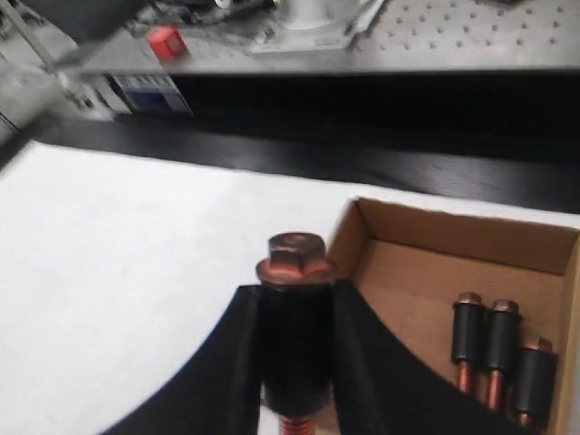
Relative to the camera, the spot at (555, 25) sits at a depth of 39.4 centimeters.
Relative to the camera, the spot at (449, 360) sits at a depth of 28.5 centimeters.
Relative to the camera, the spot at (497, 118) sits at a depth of 40.6 centimeters.
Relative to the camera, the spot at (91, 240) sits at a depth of 45.4 centimeters.
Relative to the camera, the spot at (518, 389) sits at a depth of 25.8 centimeters.
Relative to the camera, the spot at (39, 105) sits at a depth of 253.3 centimeters.
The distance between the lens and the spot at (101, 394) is 32.9 centimeters.
